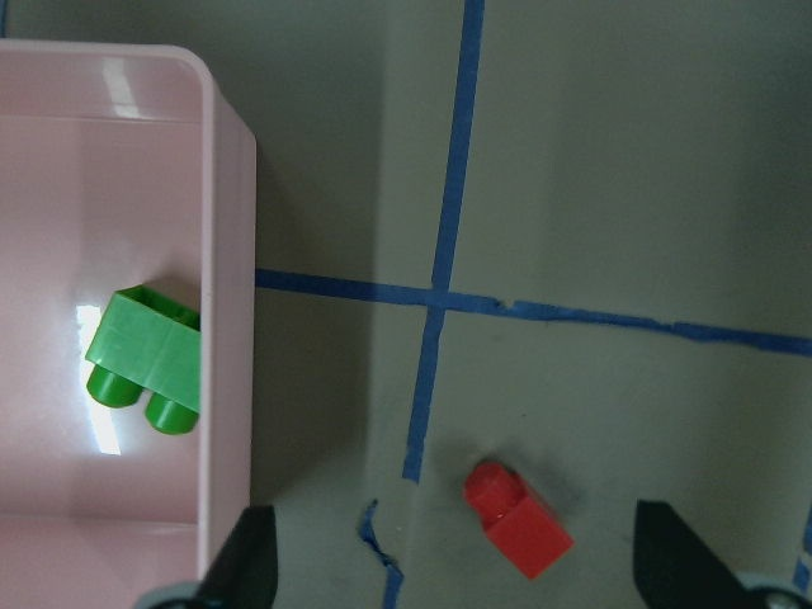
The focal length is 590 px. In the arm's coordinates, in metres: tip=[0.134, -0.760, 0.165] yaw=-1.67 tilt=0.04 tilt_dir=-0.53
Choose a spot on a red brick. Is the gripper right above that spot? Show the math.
Red brick: pixel (513, 517)
Spot straight below the gripper: (425, 387)
Error right in the image ≈ 0.041 m
Error up in the image ≈ -0.062 m
Image right, in the arm's axes = (cos(yaw), sin(yaw)) = (cos(-1.67), sin(-1.67)) = (-0.099, -0.995)
Image up, in the arm's axes = (-sin(yaw), cos(yaw)) = (0.995, -0.099)
Move = error right · image right + error up · image up = 0.041 · (-0.099, -0.995) + (-0.062) · (0.995, -0.099) = (-0.066, -0.035) m
Goal = tip + move = (0.134, -0.760) + (-0.066, -0.035) = (0.068, -0.795) m
Distance to move = √((-0.066)² + (-0.035)²) = 0.075 m
Lined up (within 0.02 m)? 0.075 ≥ 0.02, so no
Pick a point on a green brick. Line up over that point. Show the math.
Green brick: pixel (141, 363)
Spot straight below the gripper: (425, 387)
Error right in the image ≈ -0.138 m
Error up in the image ≈ 0.024 m
Image right, in the arm's axes = (cos(yaw), sin(yaw)) = (cos(-1.67), sin(-1.67)) = (-0.099, -0.995)
Image up, in the arm's axes = (-sin(yaw), cos(yaw)) = (0.995, -0.099)
Move = error right · image right + error up · image up = -0.138 · (-0.099, -0.995) + 0.024 · (0.995, -0.099) = (0.038, 0.135) m
Goal = tip + move = (0.134, -0.760) + (0.038, 0.135) = (0.172, -0.625) m
Distance to move = √(0.038² + 0.135²) = 0.140 m
Lined up already (within 0.02 m)? 0.140 ≥ 0.02, so no
